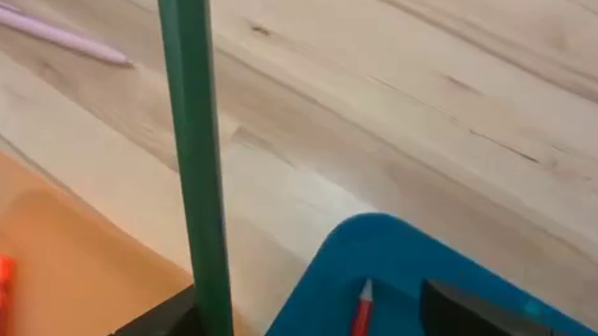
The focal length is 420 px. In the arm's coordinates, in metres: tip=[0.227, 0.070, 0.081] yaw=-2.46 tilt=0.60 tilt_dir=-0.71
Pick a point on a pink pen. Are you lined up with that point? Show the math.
Pink pen: pixel (46, 28)
Going straight down, the gripper lands at: (322, 306)
Offset right in the image: about -0.178 m
Offset up in the image: about 0.183 m
Image right, in the arm's axes = (cos(yaw), sin(yaw)) = (cos(-2.46), sin(-2.46)) = (-0.777, -0.630)
Image up, in the arm's axes = (-sin(yaw), cos(yaw)) = (0.630, -0.777)
Move = offset right * image right + offset up * image up = -0.178 * (-0.777, -0.630) + 0.183 * (0.630, -0.777) = (0.254, -0.030) m
Goal = tip + move = (0.227, 0.070) + (0.254, -0.030) = (0.481, 0.040) m
Distance to move = sqrt(0.254^2 + (-0.030)^2) = 0.256 m
Lined up (within 0.02 m)? 0.256 >= 0.02, so no
